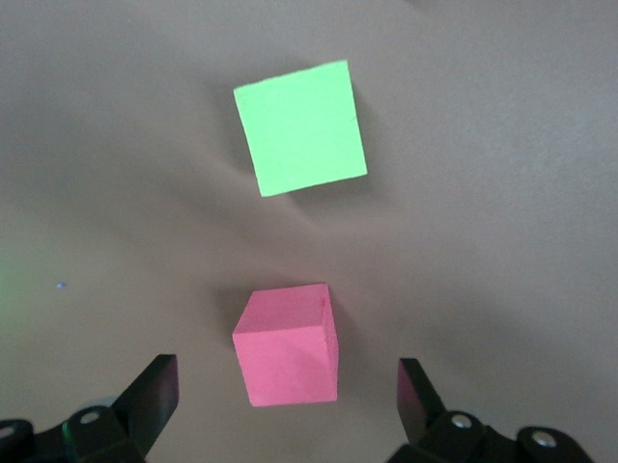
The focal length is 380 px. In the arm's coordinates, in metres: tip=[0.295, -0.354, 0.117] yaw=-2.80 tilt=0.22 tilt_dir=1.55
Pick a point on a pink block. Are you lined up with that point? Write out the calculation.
Pink block: at (284, 337)
Spot straight below the gripper: (311, 269)
Gap right in the picture ~ -0.013 m
Gap up in the picture ~ -0.022 m
Picture right, in the arm's axes = (cos(yaw), sin(yaw)) = (cos(-2.80), sin(-2.80)) = (-0.942, -0.335)
Picture up, in the arm's axes = (-sin(yaw), cos(yaw)) = (0.335, -0.942)
Move = gap right * picture right + gap up * picture up = -0.013 * (-0.942, -0.335) + (-0.022) * (0.335, -0.942) = (0.005, 0.025) m
Target = tip + move = (0.295, -0.354) + (0.005, 0.025) = (0.300, -0.329) m
Length of the move = sqrt(0.005**2 + 0.025**2) = 0.025 m
Lined up (within 0.02 m)? 0.025 >= 0.02, so no
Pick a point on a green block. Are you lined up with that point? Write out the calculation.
Green block: at (296, 115)
Spot straight below the gripper: (311, 269)
Gap right in the picture ~ -0.001 m
Gap up in the picture ~ 0.111 m
Picture right, in the arm's axes = (cos(yaw), sin(yaw)) = (cos(-2.80), sin(-2.80)) = (-0.942, -0.335)
Picture up, in the arm's axes = (-sin(yaw), cos(yaw)) = (0.335, -0.942)
Move = gap right * picture right + gap up * picture up = -0.001 * (-0.942, -0.335) + 0.111 * (0.335, -0.942) = (0.038, -0.104) m
Target = tip + move = (0.295, -0.354) + (0.038, -0.104) = (0.333, -0.458) m
Length of the move = sqrt(0.038**2 + (-0.104)**2) = 0.111 m
Lined up (within 0.02 m)? 0.111 >= 0.02, so no
